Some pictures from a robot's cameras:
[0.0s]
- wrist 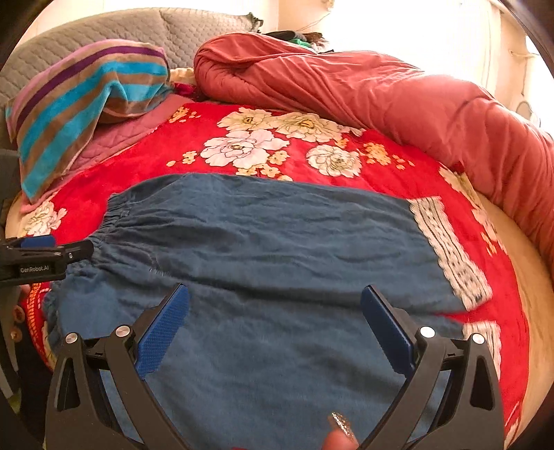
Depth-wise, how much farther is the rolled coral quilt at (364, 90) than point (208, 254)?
231 millimetres
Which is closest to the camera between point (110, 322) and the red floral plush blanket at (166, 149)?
point (110, 322)
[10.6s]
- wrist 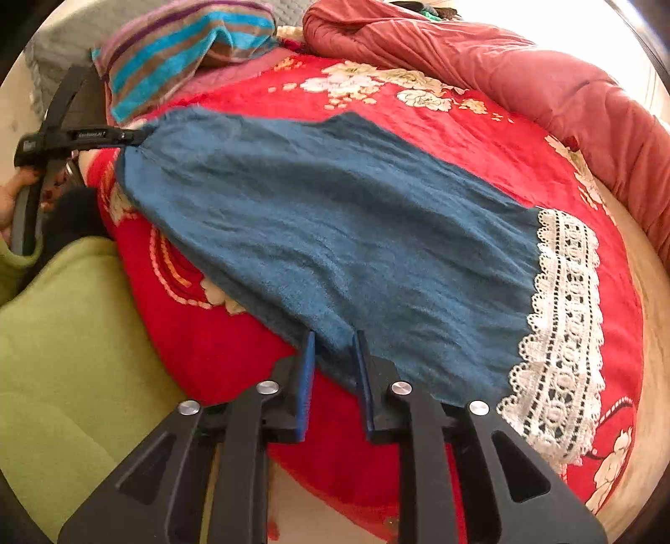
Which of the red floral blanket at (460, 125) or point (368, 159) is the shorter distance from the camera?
point (368, 159)
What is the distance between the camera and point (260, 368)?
128 millimetres
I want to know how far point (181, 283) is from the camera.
160 millimetres
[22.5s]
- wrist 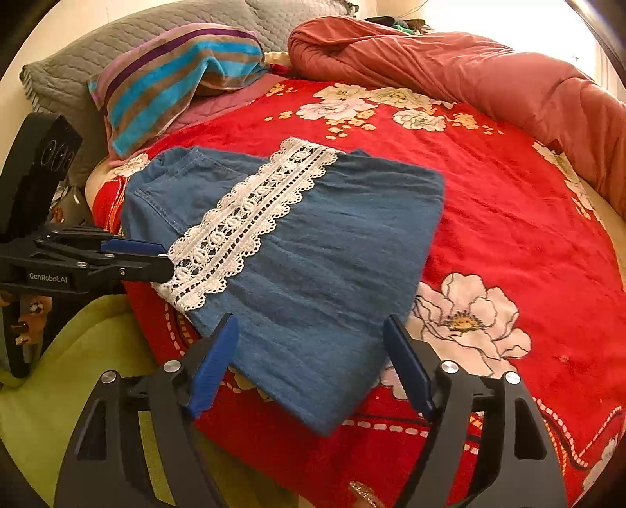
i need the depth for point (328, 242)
163 millimetres
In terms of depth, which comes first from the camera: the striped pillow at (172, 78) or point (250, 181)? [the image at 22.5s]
point (250, 181)
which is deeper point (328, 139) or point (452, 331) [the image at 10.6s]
point (328, 139)
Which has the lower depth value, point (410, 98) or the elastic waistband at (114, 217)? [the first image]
the elastic waistband at (114, 217)
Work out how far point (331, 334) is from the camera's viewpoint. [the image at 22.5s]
125 millimetres
